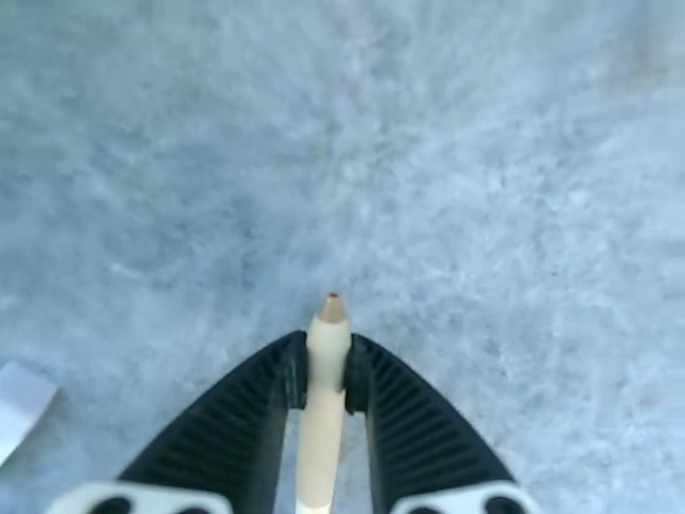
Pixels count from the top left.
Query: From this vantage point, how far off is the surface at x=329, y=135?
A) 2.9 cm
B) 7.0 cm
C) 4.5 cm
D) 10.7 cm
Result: D) 10.7 cm
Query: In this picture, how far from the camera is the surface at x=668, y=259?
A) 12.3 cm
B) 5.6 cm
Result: A) 12.3 cm
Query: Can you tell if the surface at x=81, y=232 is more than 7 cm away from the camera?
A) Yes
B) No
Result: A) Yes
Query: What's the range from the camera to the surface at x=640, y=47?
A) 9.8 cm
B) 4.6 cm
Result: A) 9.8 cm
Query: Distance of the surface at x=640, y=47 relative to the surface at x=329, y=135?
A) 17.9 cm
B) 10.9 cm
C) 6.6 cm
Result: C) 6.6 cm
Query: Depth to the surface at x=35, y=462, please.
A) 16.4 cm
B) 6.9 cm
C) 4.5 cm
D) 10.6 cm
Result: A) 16.4 cm
